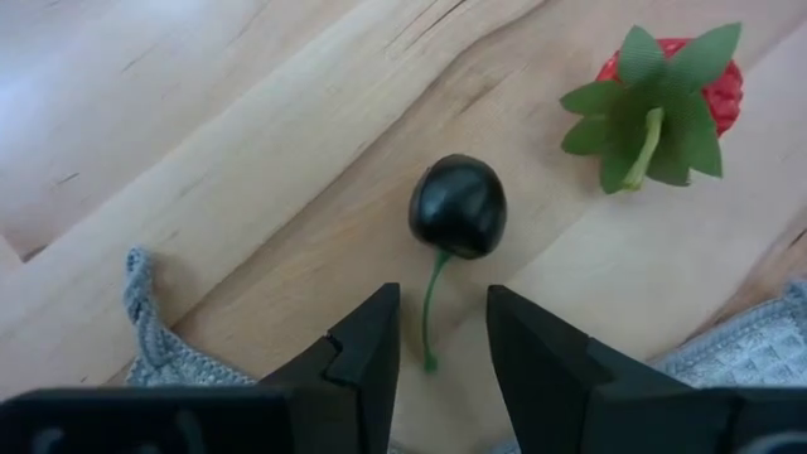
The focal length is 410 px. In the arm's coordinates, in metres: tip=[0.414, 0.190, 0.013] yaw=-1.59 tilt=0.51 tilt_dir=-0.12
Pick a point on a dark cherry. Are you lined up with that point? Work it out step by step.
Dark cherry: pixel (459, 206)
Going straight down, the gripper lands at: (444, 302)
Offset right in the image ~ 0.003 m
Offset up in the image ~ 0.022 m
Image right, in the arm's axes = (cos(yaw), sin(yaw)) = (cos(-1.59), sin(-1.59)) = (-0.019, -1.000)
Image up, in the arm's axes = (-sin(yaw), cos(yaw)) = (1.000, -0.019)
Move = offset right * image right + offset up * image up = 0.003 * (-0.019, -1.000) + 0.022 * (1.000, -0.019) = (0.022, -0.003) m
Target = tip + move = (0.414, 0.190) + (0.022, -0.003) = (0.436, 0.187) m
Length of the move = sqrt(0.022**2 + (-0.003)**2) = 0.022 m
Lined up (within 0.02 m)? 0.022 >= 0.02, so no
